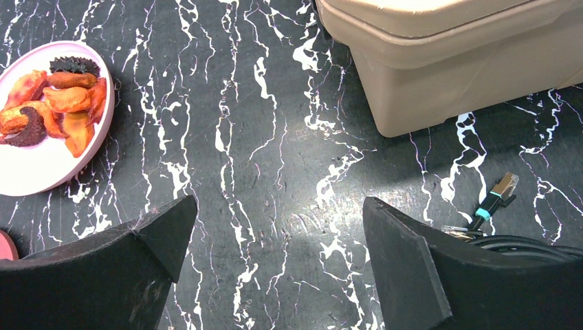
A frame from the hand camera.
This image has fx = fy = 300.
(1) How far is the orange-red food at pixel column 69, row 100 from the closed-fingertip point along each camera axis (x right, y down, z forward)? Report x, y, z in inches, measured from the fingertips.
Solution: (-9.9, -3.8, 7.6)
